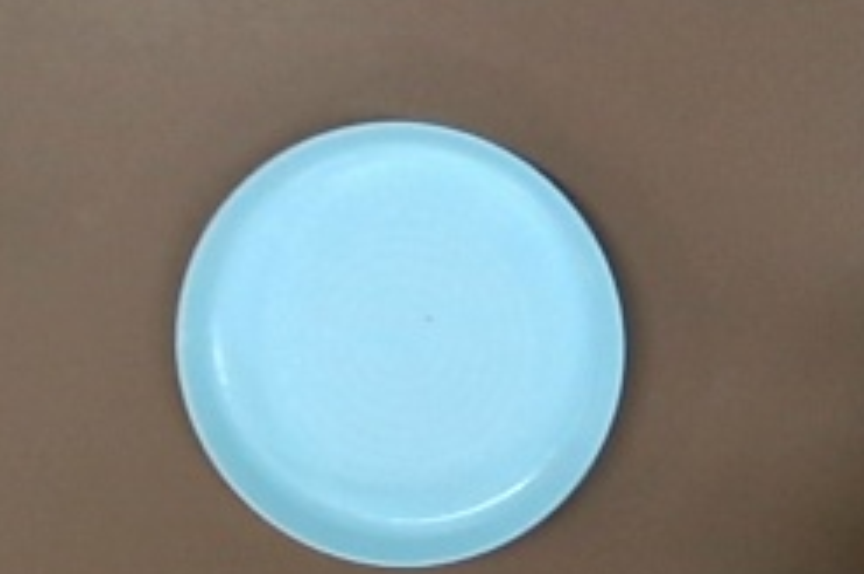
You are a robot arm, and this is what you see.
**Question:** Depth to the blue plate @ 397,337, please. Report lengths in centimetres. Just the number.
**Answer:** 57.0

**Question:** Can you estimate how wide the blue plate @ 397,337 actually is (centimetres)? Just the number.
**Answer:** 18.7

